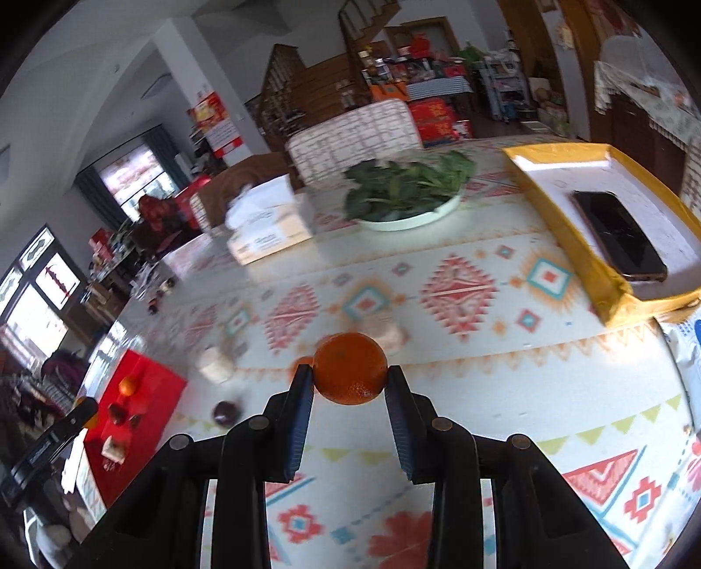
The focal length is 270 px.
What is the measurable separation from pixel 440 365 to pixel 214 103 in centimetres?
286.7

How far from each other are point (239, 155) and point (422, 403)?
2886mm

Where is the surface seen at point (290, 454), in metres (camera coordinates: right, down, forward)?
(-0.016, 0.044, 0.067)

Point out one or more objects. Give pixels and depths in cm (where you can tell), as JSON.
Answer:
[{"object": "dark plum", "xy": [226, 412], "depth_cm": 22.1}, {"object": "pale fruit", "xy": [215, 366], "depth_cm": 26.4}, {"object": "yellow tray", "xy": [567, 235], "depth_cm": 18.3}, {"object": "red tray", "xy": [162, 394], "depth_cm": 26.8}, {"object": "tissue box", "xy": [267, 228], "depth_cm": 40.3}, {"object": "phone", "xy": [618, 237]}]

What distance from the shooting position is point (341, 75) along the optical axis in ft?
9.38

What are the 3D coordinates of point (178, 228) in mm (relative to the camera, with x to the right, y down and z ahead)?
(-2453, -1075, 3276)

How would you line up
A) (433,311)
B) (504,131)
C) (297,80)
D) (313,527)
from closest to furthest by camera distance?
(313,527)
(433,311)
(504,131)
(297,80)

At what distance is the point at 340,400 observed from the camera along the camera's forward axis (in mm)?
112

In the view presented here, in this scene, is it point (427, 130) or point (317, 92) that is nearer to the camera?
point (427, 130)

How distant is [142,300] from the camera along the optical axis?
67.5 cm

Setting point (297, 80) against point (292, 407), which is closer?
point (292, 407)

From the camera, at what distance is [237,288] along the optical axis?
416 mm

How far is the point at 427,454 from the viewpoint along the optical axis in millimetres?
67

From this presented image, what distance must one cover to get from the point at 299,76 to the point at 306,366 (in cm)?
483.2

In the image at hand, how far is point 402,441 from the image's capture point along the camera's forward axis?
3.20 inches

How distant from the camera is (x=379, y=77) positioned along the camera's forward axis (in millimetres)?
1887

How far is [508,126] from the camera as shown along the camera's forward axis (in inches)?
92.53

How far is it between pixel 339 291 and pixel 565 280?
0.24 meters
